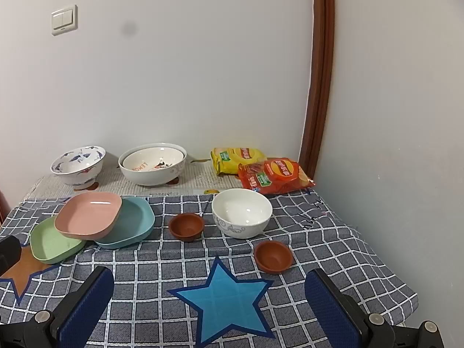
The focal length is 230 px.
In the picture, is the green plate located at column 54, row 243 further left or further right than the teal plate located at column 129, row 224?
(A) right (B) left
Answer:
B
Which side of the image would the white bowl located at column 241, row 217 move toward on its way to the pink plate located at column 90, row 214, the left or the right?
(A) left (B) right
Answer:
A
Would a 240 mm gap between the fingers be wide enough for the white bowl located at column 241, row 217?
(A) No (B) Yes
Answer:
B
